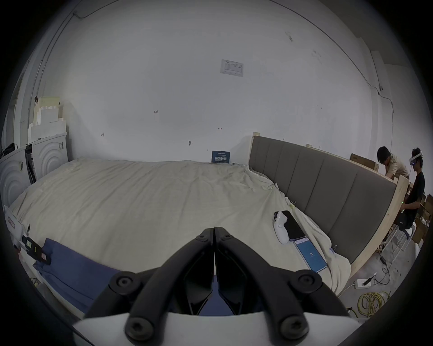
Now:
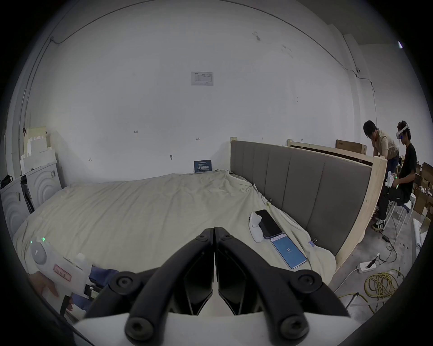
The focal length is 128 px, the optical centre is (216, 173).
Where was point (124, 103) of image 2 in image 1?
[147, 81]
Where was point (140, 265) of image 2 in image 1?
[153, 259]
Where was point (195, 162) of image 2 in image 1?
[214, 152]
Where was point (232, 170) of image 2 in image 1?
[251, 166]
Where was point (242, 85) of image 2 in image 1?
[271, 82]
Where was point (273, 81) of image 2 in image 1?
[301, 84]
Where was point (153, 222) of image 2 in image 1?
[169, 209]
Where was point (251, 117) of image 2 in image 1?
[276, 116]
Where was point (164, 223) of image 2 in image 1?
[182, 212]
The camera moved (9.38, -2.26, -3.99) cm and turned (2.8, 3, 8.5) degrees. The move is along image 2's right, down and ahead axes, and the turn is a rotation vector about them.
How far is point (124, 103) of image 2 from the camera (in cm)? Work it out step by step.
Match in image 1: (147, 81)
Lens distortion: too large to triangulate
Depth by eye ≈ 91.8 cm
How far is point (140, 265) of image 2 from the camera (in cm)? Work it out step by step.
Match in image 1: (153, 259)
Lens distortion: too large to triangulate
Depth by eye ≈ 29.3 cm
